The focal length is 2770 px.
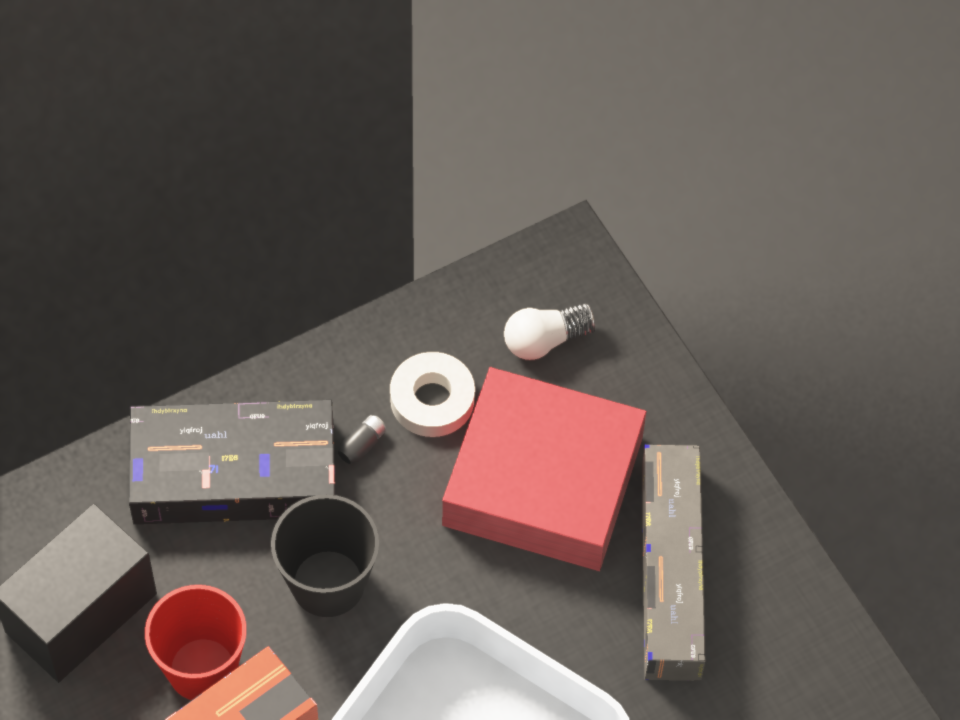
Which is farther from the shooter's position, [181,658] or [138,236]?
[138,236]

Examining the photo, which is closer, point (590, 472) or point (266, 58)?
point (590, 472)

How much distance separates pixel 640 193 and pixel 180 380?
64.2 centimetres

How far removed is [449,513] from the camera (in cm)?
223.1

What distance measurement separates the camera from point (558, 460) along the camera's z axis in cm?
223.3

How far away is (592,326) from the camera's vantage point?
91.35 inches

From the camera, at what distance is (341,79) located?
8.869 feet

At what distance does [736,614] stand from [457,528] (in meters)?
0.235

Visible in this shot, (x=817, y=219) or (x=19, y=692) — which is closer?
(x=19, y=692)

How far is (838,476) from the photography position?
3.147 meters

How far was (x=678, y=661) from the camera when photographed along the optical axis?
7.083 feet

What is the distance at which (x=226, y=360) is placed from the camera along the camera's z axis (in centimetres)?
303.8

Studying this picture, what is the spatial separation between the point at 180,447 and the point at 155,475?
0.032 meters

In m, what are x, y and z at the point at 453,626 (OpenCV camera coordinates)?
(-0.021, 0.210, 2.184)

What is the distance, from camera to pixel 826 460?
3.157 m

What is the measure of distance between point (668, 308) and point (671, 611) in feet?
3.626

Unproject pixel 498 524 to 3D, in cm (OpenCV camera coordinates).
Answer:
(1.5, 13.2, 222.0)
